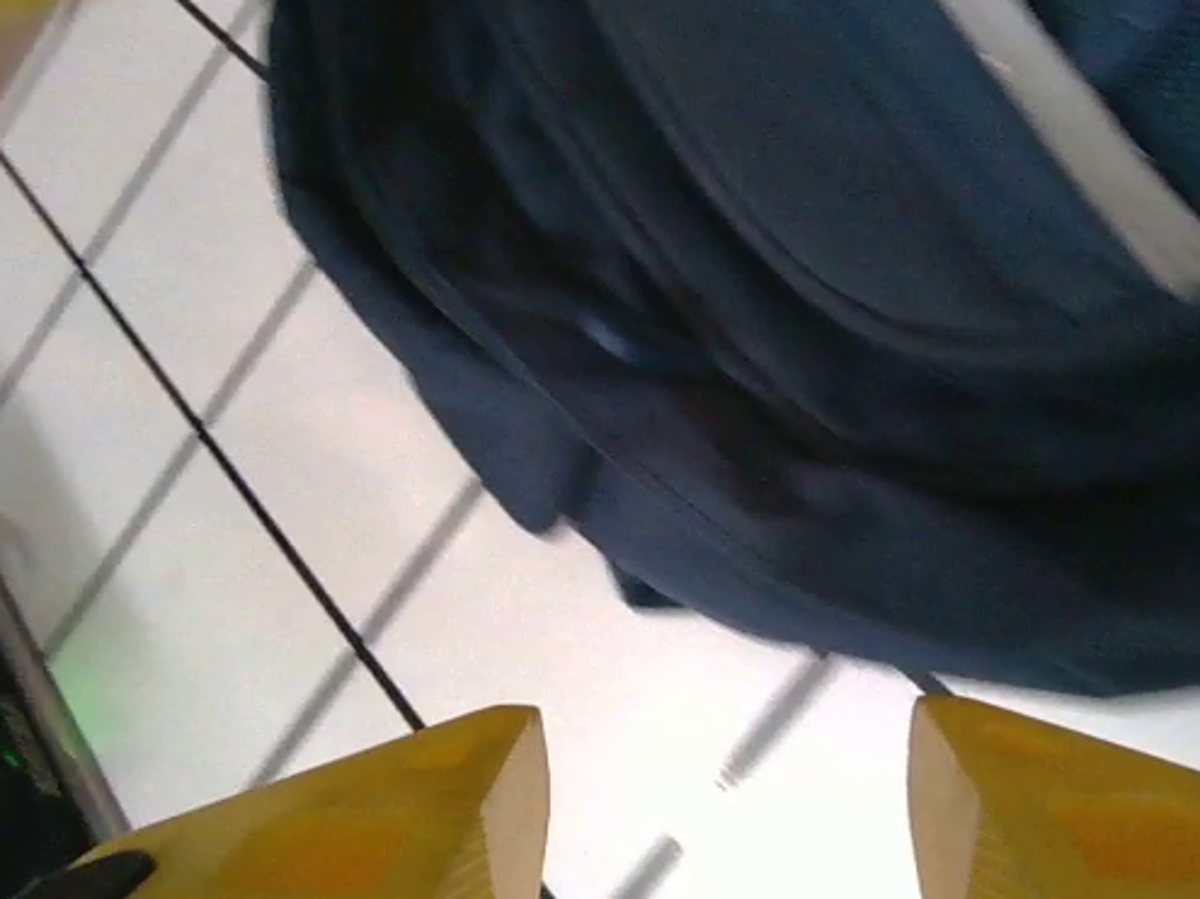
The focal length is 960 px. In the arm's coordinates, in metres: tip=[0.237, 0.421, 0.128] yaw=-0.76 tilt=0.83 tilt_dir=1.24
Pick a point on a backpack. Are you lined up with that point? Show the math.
Backpack: pixel (898, 294)
Spot straight below the gripper: (956, 705)
Error right in the image ~ 0.009 m, ignoring height (the point only appears left of the landing spot because of the viewpoint)
Error up in the image ~ 0.064 m
Image right, in the arm's axes = (cos(yaw), sin(yaw)) = (cos(-0.76), sin(-0.76)) = (0.725, -0.689)
Image up, in the arm's axes = (-sin(yaw), cos(yaw)) = (0.689, 0.725)
Move = error right * image right + error up * image up = 0.009 * (0.725, -0.689) + 0.064 * (0.689, 0.725) = (0.051, 0.040) m
Target = tip + move = (0.237, 0.421) + (0.051, 0.040) = (0.288, 0.461) m
Length of the move = sqrt(0.051**2 + 0.040**2) = 0.065 m
Lined up (within 0.02 m)? 0.065 >= 0.02, so no
